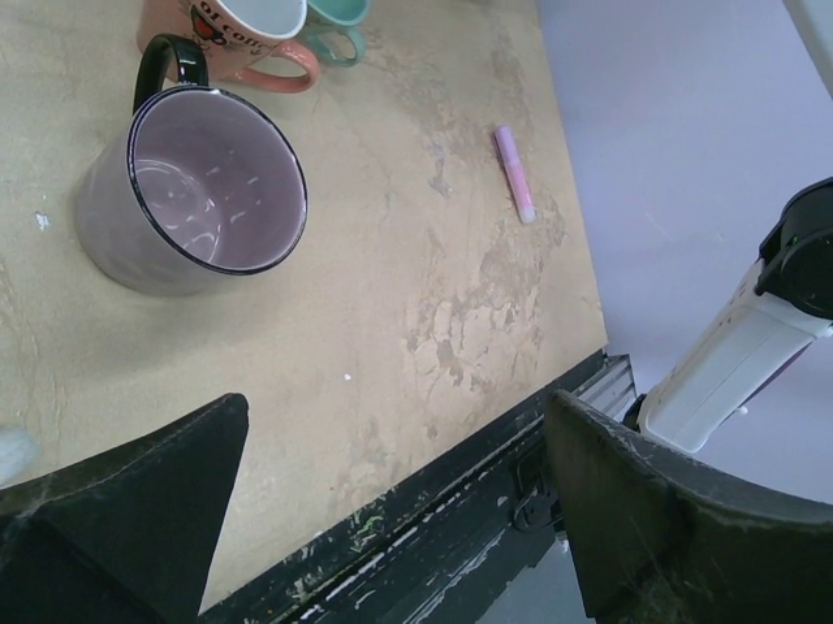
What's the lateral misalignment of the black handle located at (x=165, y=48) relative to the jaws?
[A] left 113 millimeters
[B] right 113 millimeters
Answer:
A
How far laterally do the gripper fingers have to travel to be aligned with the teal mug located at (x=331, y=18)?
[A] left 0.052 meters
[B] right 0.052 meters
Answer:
A
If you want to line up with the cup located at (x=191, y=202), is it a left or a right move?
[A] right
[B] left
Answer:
B
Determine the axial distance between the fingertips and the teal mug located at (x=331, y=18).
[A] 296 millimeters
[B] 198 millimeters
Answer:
A
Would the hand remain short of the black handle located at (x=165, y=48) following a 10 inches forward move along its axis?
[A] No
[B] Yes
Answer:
A
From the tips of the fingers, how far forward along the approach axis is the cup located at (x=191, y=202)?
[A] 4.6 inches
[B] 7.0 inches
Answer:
B
